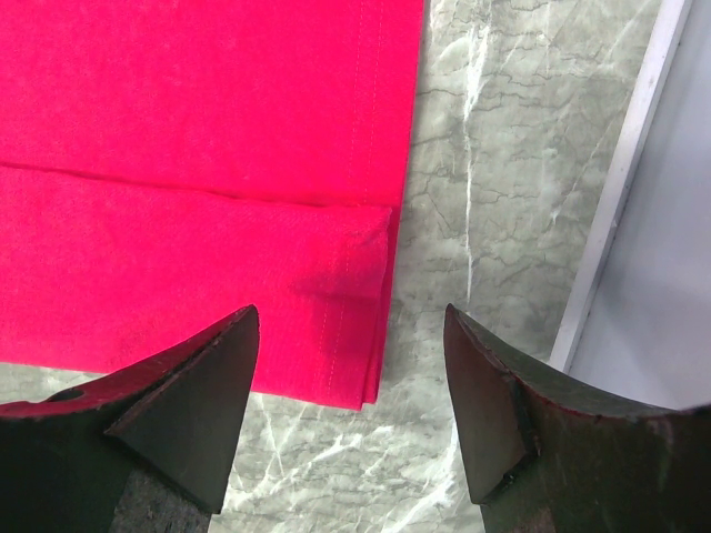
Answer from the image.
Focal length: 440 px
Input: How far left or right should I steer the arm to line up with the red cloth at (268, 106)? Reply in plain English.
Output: 3.1 centimeters left, approximately.
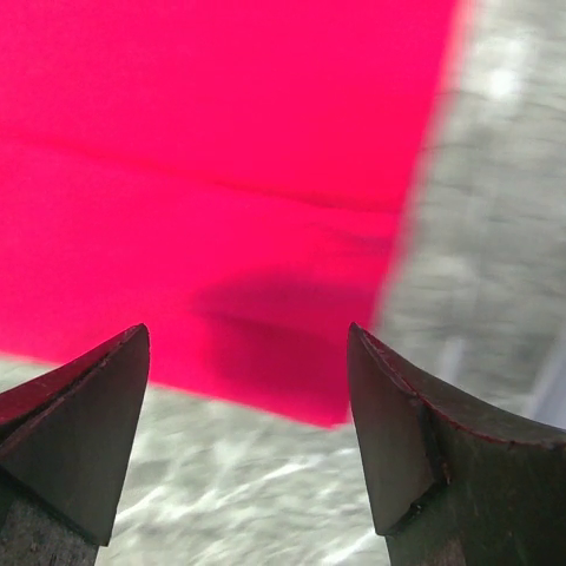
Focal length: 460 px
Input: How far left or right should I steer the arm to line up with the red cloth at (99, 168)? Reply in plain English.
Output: 5.2 centimeters left, approximately.
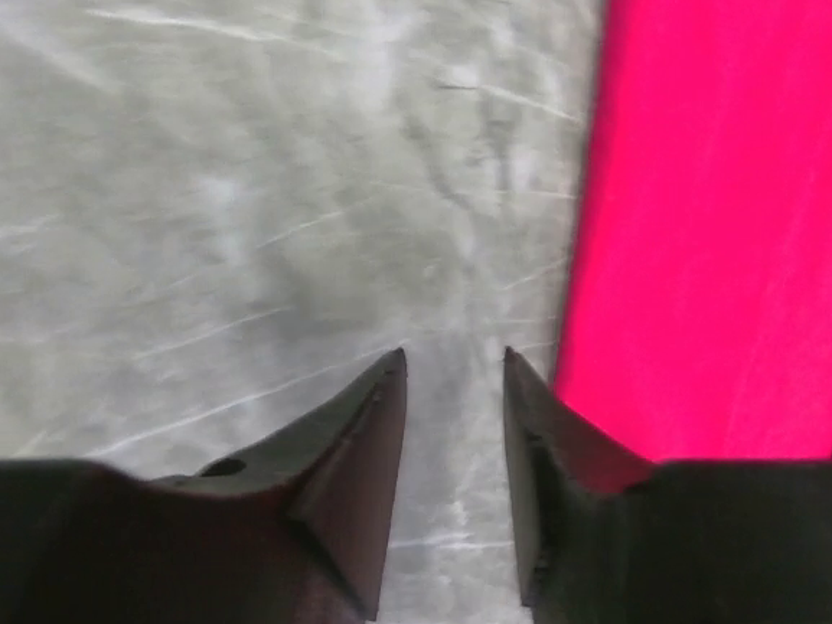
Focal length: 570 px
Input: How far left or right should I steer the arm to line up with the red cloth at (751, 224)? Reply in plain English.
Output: 9.9 centimeters right, approximately.
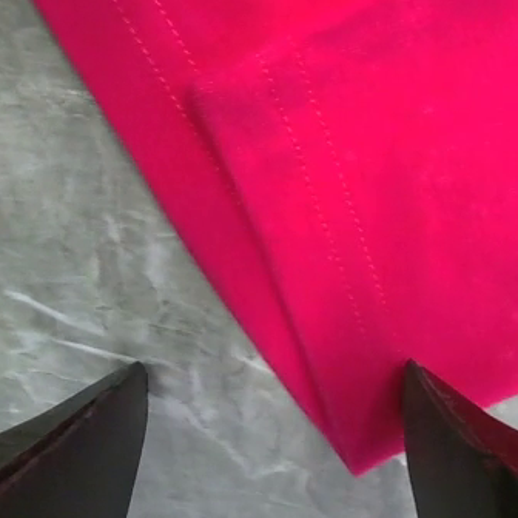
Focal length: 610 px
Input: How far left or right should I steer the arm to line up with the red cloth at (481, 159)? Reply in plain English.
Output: 4.7 centimeters right, approximately.
